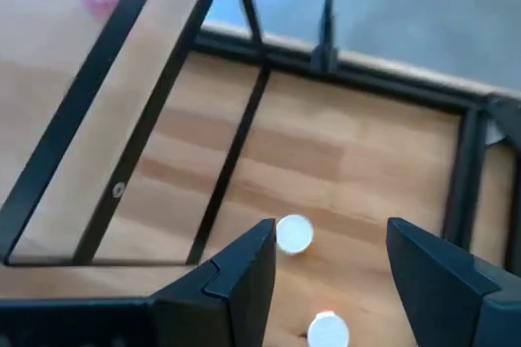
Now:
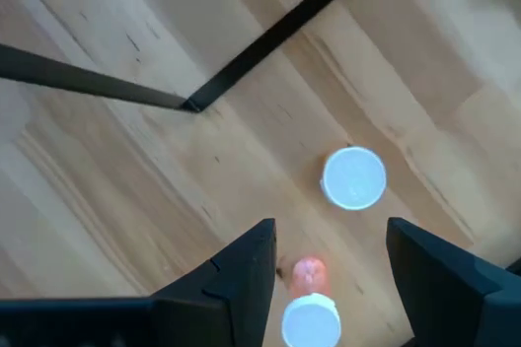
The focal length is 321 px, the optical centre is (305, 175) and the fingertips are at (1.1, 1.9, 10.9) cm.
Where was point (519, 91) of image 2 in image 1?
[363, 138]
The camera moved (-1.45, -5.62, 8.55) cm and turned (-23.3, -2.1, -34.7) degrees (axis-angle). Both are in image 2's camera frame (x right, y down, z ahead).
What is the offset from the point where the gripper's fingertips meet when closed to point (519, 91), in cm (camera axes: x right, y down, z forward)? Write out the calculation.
Same point in image 1: (363, 138)
Lens distortion: small
Without the rotation = (363, 138) rotated by (23.3, 2.1, 34.7) degrees = (436, 51)
Shift in x = 436 − 519 = -83 px
Pixels from centre = 436 − 305 = 131 px
Depth = (focal length × move right − pixels from centre × move ahead) ÷ shift = (321 × (-1.45) − 131 × 8.55) ÷ (-83) = (-465.45 − 1120.05) ÷ (-83) = -1585.5 ÷ (-83) = 19.1 cm
Right of the camera ≈ 12.9 cm
Down from the camera ≈ -5.1 cm
From the fingertips = (right, down, depth) − fingertips = (12.9, -5.1, 19.1) − (1.1, 1.9, 10.9) = (11.8, -7.0, 8.2) cm
Between the fingers? no
